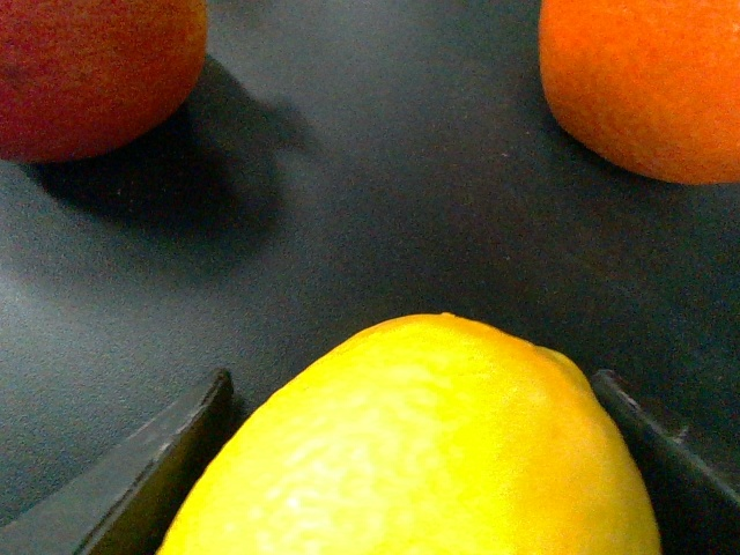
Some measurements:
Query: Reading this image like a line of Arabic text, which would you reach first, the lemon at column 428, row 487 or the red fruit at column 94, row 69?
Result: the lemon
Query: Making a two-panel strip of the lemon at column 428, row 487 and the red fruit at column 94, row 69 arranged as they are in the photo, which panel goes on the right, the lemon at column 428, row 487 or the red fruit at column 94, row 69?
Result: the lemon
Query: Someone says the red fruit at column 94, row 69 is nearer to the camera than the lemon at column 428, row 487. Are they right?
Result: no
